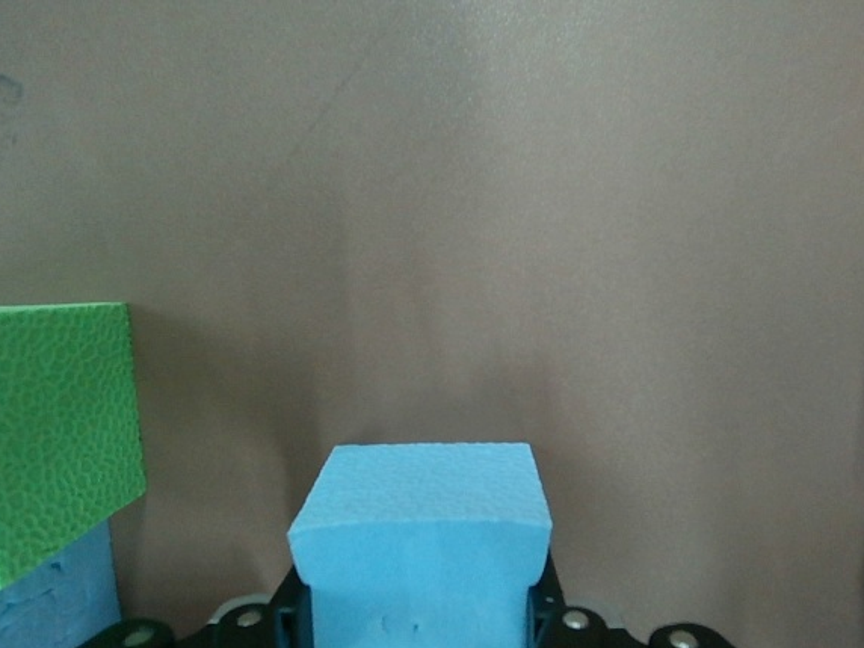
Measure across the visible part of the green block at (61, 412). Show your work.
True span ≈ 6.1 cm
Endpoints: (61, 304), (61, 549)
Span in pixels = 549 - 304 = 245 px
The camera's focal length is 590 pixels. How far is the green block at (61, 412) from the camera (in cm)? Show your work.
Distance from the camera = focal length · true span / span in pixels = 590 · 6.1 / 245 = 14.7 cm
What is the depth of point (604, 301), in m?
0.177
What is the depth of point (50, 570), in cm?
15.9
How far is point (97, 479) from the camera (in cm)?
15.8
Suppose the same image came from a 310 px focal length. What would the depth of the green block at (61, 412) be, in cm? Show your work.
Distance from the camera = focal length · true span / span in pixels = 310 · 6.1 / 245 = 7.7 cm
